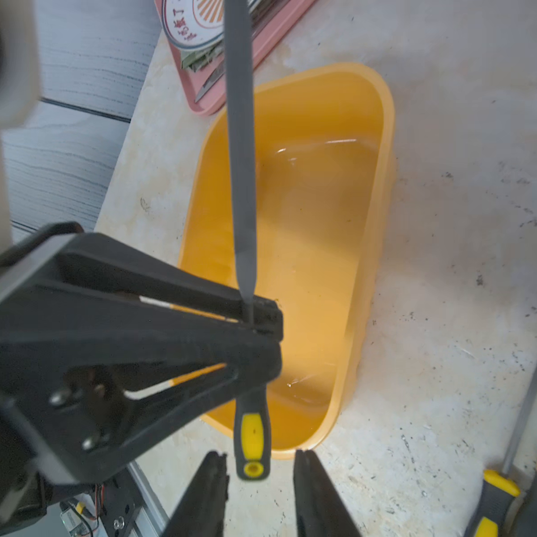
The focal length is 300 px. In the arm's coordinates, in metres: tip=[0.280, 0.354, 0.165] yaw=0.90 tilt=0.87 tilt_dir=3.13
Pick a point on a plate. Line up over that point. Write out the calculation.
Plate: at (191, 17)
Spot straight below the gripper: (388, 390)
Offset right in the picture ≈ -0.182 m
Offset up in the picture ≈ 0.375 m
Picture right, in the arm's axes = (cos(yaw), sin(yaw)) = (cos(0.90), sin(0.90)) = (0.622, 0.783)
Picture up, in the arm's axes = (-sin(yaw), cos(yaw)) = (-0.783, 0.622)
Move = offset right * picture right + offset up * picture up = -0.182 * (0.622, 0.783) + 0.375 * (-0.783, 0.622) = (-0.407, 0.091) m
Target = tip + move = (0.280, 0.354) + (-0.407, 0.091) = (-0.127, 0.445) m
Length of the move = sqrt((-0.407)^2 + 0.091^2) = 0.417 m
Already lined up (within 0.02 m)? 0.417 >= 0.02, so no
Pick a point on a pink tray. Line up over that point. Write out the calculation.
Pink tray: at (268, 34)
Spot straight below the gripper: (388, 390)
Offset right in the picture ≈ -0.096 m
Offset up in the picture ≈ 0.330 m
Picture right, in the arm's axes = (cos(yaw), sin(yaw)) = (cos(0.90), sin(0.90)) = (0.622, 0.783)
Picture up, in the arm's axes = (-sin(yaw), cos(yaw)) = (-0.783, 0.622)
Move = offset right * picture right + offset up * picture up = -0.096 * (0.622, 0.783) + 0.330 * (-0.783, 0.622) = (-0.318, 0.130) m
Target = tip + move = (0.280, 0.354) + (-0.318, 0.130) = (-0.038, 0.484) m
Length of the move = sqrt((-0.318)^2 + 0.130^2) = 0.344 m
Already lined up (within 0.02 m)? 0.344 >= 0.02, so no
